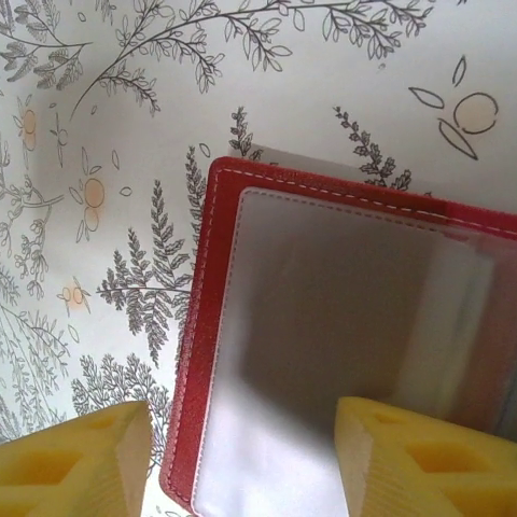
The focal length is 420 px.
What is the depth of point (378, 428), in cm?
7.4
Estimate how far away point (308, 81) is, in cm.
9.7
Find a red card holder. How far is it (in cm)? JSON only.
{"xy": [287, 336], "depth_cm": 10.2}
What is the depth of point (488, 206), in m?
0.08
